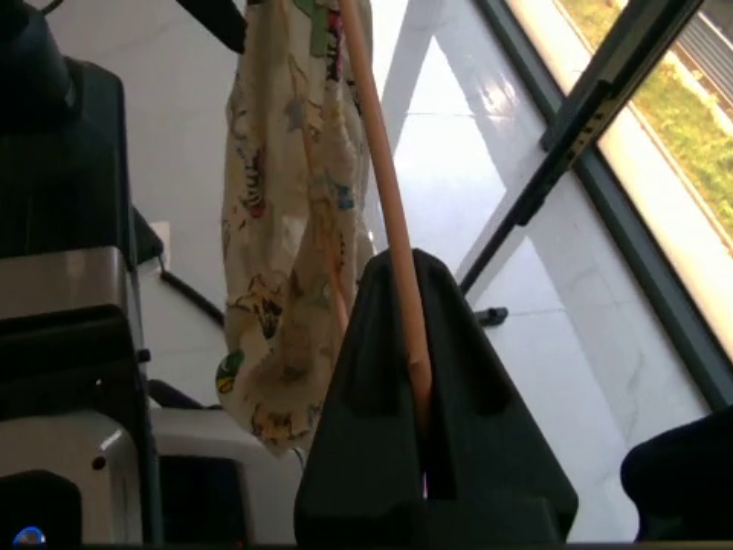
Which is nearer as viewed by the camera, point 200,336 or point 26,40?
point 26,40

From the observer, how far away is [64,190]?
0.363 metres

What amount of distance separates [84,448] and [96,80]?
311mm

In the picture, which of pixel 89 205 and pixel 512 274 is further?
pixel 512 274

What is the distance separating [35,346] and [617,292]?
1147mm

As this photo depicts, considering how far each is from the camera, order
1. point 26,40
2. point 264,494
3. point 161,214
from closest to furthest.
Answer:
point 26,40, point 264,494, point 161,214

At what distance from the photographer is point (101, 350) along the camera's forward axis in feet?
1.063

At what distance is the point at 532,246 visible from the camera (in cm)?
119.3

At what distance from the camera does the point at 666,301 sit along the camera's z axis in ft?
3.618

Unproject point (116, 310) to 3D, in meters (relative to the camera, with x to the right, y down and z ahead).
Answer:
(-0.165, 0.024, 0.326)

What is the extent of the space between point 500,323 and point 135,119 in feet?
3.300

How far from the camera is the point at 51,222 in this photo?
0.347 m

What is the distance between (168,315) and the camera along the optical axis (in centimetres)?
100.6

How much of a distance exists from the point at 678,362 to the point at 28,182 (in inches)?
46.48

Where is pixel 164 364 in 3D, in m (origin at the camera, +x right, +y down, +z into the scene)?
(-0.393, 0.173, 0.957)

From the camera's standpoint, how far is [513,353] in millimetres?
1047

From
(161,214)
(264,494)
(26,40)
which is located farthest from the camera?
(161,214)

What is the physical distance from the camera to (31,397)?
305 millimetres

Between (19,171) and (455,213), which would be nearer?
(19,171)

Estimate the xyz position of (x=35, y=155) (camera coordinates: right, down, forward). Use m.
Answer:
(-0.251, -0.091, 0.371)

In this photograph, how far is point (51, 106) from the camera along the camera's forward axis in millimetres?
377

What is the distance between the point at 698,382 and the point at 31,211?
1188mm

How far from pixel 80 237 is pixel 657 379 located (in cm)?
109.2
